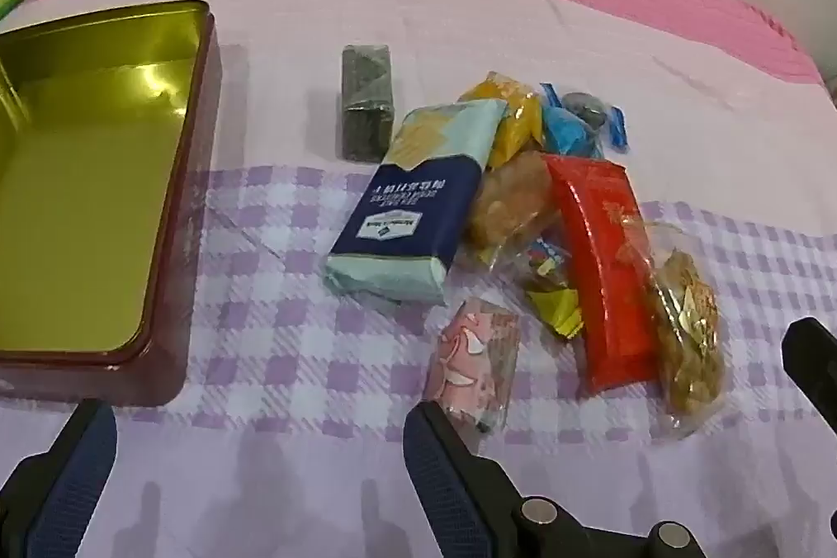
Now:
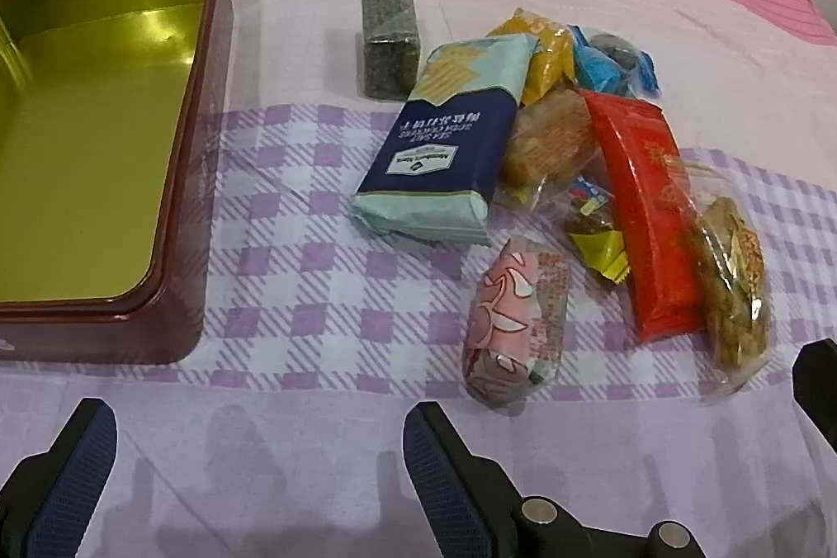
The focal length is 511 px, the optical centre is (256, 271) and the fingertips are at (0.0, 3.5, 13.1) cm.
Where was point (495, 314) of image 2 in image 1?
[448, 370]
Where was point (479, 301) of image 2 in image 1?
[437, 356]
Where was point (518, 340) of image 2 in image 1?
[469, 393]
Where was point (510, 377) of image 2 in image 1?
[461, 426]
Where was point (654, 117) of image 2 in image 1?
[617, 177]
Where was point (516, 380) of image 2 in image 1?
[466, 429]
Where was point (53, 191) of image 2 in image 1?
[50, 238]
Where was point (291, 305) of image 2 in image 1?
[266, 356]
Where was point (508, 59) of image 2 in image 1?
[476, 126]
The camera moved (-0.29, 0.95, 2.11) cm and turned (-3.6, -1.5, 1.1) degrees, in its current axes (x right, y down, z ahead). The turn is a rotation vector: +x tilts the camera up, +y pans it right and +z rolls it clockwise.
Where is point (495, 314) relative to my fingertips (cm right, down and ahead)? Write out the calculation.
Match in image 1: (448, 370)
Lens distortion: too large to triangulate
Depth ≈ 15.9 cm
Right of the camera ≈ 8.1 cm
Down from the camera ≈ 1.5 cm
Offset = (right, down, depth) - fingertips = (8.1, 1.5, 15.9) - (0.0, 3.5, 13.1) = (8.1, -2.0, 2.8) cm
If I closed now, would that point be between the fingertips? no
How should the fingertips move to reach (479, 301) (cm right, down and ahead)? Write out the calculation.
Match in image 1: (437, 356)
Lens distortion: too large to triangulate
Depth ≈ 17.5 cm
Right of the camera ≈ 8.2 cm
Down from the camera ≈ 1.1 cm
Offset = (right, down, depth) - fingertips = (8.2, 1.1, 17.5) - (0.0, 3.5, 13.1) = (8.2, -2.4, 4.4) cm
If I closed now, would that point be between the fingertips? no
